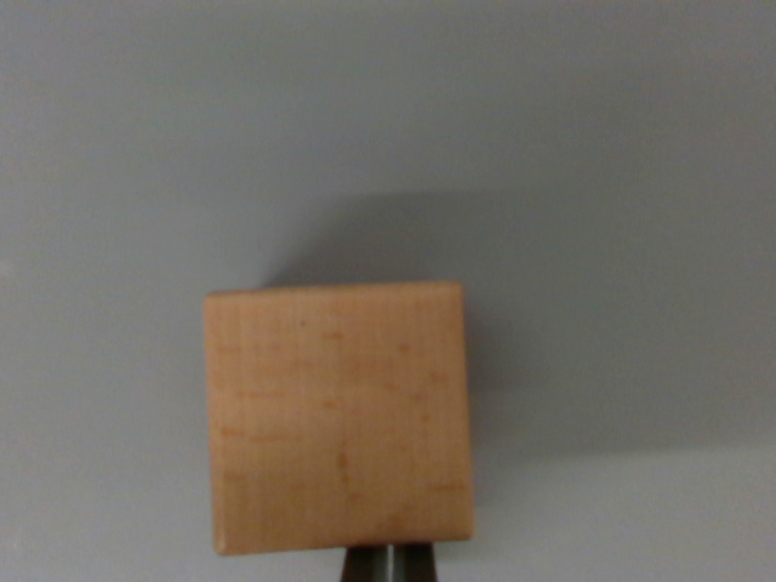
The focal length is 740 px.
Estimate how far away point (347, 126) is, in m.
0.164
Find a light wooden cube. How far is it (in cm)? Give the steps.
Location: (337, 406)
Edge pixels: (331, 288), (345, 545)
Size in pixels = √((345 - 331)² + (545 - 288)²) = 257 px
Actual size ≈ 4.0 cm
Distance from the camera = focal length · actual size / size in pixels = 740 · 4.0 / 257 = 11.5 cm
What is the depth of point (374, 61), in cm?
16.4
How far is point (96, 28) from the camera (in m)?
0.162
